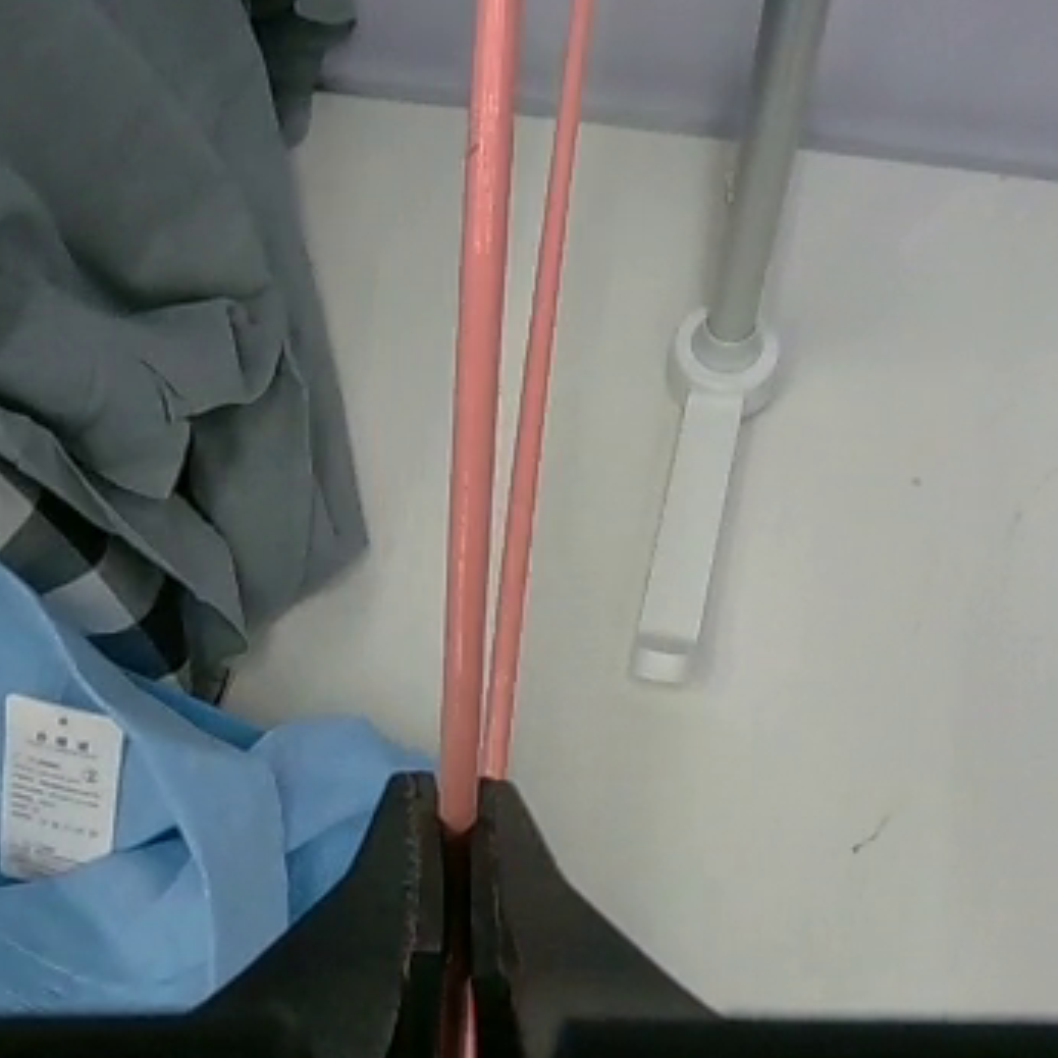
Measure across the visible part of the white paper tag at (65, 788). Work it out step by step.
Actual span ≈ 4.9 cm
Endpoints: (5, 785), (118, 791)
Apparent span = √((118 - 5)² + (791 - 785)²) = 113 px
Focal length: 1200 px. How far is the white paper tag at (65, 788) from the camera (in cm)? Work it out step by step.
Depth = focal length · actual span / apparent span = 1200 · 4.9 / 113 = 52.0 cm
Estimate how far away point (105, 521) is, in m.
0.44
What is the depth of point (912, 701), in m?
0.58
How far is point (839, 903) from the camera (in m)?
0.54
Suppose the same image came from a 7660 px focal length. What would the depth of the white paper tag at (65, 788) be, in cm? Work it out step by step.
Depth = focal length · actual span / apparent span = 7660 · 4.9 / 113 = 332.2 cm
